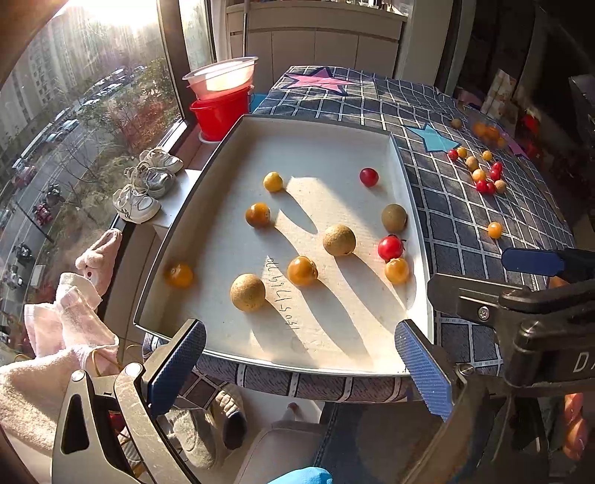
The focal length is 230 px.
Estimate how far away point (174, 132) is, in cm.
101.1
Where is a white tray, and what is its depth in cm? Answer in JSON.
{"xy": [335, 326], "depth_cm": 16.6}
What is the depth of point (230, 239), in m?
0.202
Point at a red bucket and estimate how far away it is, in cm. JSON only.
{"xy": [215, 115], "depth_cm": 95.5}
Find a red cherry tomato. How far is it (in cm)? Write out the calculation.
Location: (391, 246)
Opposite edges: (386, 236), (393, 258)
Size in the image = sqrt((393 - 386)^2 + (258 - 236)^2) = 23 px
Real size ≈ 2.0 cm
Depth = focal length * real size / size in the image = 230 * 2.0 / 23 = 20.0 cm
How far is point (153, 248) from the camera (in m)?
0.822
